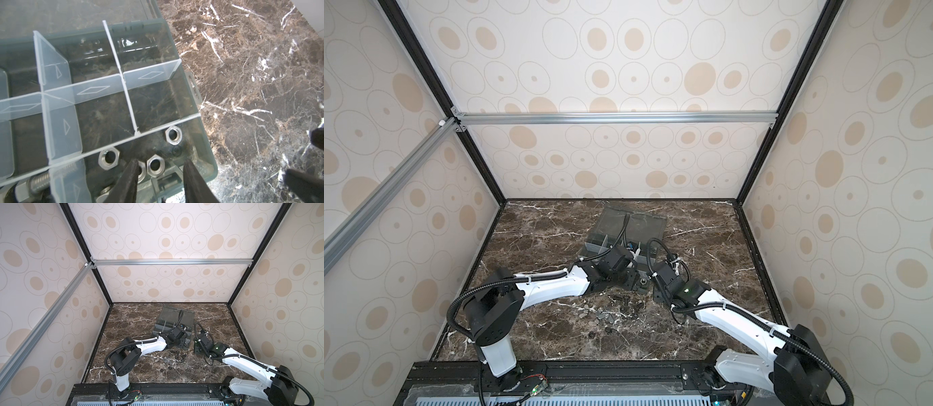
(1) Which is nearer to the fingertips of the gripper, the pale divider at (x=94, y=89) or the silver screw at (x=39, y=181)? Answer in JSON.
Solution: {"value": "pale divider"}
